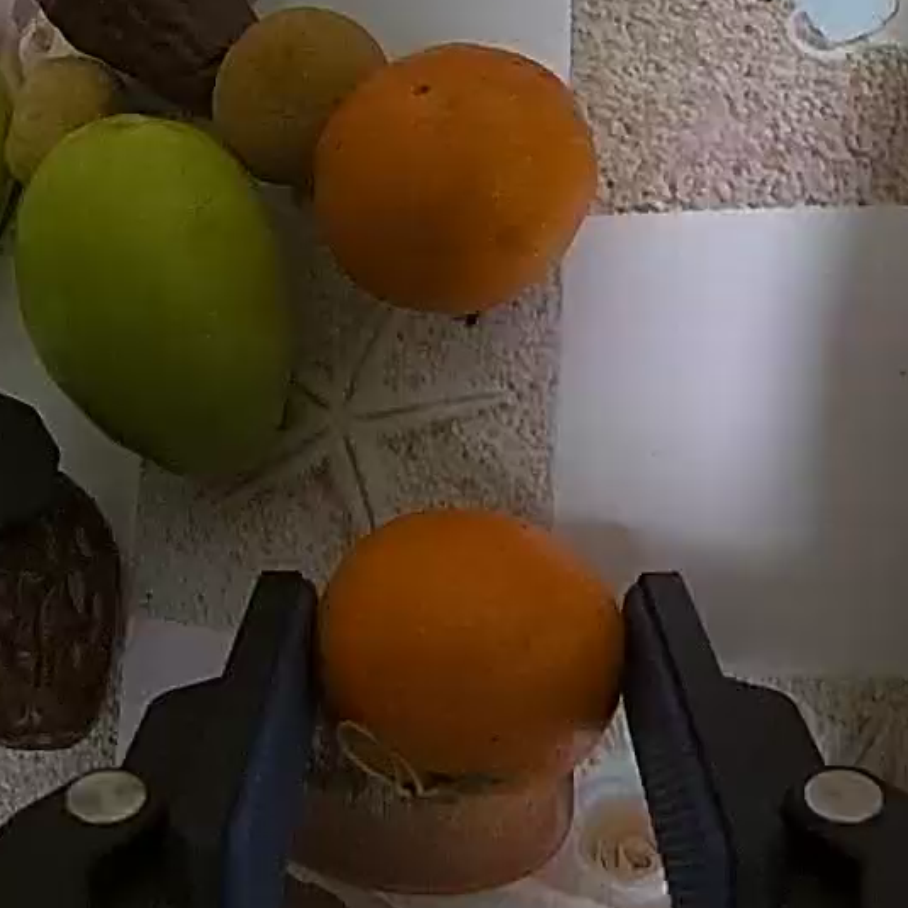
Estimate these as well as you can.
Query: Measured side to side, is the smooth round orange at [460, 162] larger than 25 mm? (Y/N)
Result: Y
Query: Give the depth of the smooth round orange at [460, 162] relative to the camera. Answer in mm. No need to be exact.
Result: About 122 mm
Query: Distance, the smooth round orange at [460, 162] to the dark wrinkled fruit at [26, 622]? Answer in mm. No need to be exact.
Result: About 83 mm
